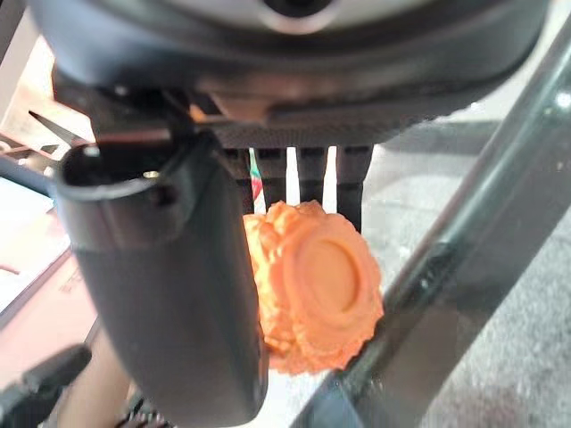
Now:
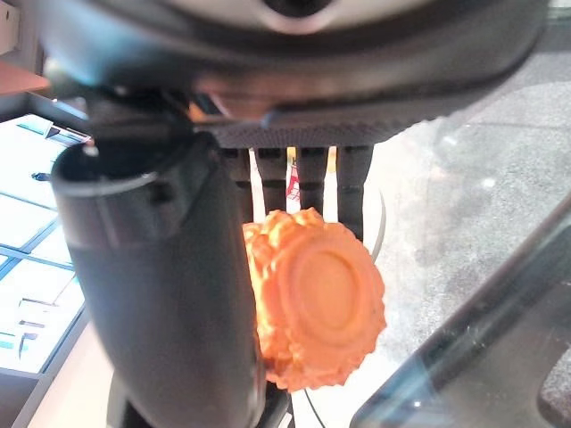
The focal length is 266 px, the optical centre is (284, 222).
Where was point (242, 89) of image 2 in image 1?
on the gripper
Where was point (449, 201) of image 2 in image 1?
hidden
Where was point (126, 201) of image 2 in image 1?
on the gripper
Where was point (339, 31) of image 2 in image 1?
on the gripper
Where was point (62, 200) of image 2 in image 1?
on the gripper
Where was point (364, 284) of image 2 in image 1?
moved
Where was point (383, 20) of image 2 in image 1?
on the gripper
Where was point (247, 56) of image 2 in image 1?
on the gripper
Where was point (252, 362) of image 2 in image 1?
on the gripper
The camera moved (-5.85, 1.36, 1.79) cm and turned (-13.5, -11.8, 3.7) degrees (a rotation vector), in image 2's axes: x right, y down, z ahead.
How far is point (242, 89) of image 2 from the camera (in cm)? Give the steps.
Match in image 1: it moves with the camera, so can't triangulate
Depth ≈ 4.6 cm
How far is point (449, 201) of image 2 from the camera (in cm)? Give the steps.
Match in image 1: hidden, so can't triangulate
Depth ≈ 57.8 cm
